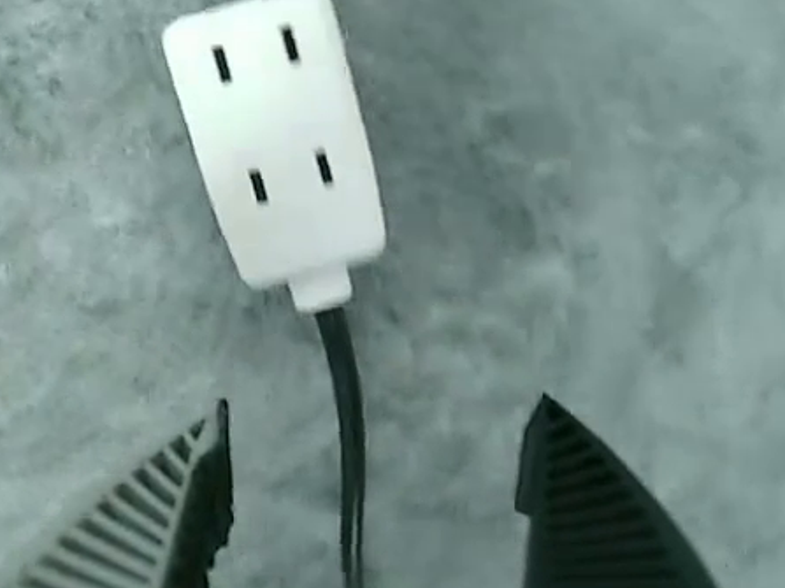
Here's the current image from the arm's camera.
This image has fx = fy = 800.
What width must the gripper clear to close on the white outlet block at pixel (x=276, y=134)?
2.7 cm

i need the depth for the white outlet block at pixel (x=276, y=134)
12.4 cm

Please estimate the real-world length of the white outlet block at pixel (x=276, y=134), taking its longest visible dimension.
5.1 cm

